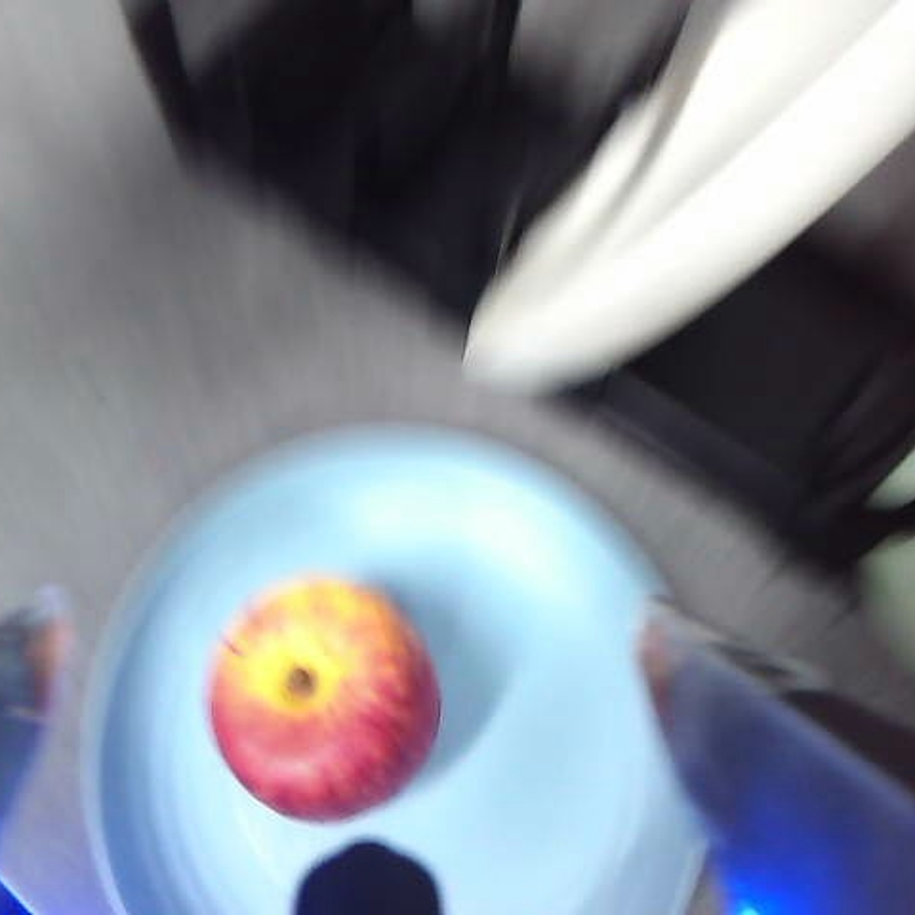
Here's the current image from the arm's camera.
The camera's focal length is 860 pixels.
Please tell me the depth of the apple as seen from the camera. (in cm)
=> 24.0 cm
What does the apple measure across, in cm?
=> 6.5 cm
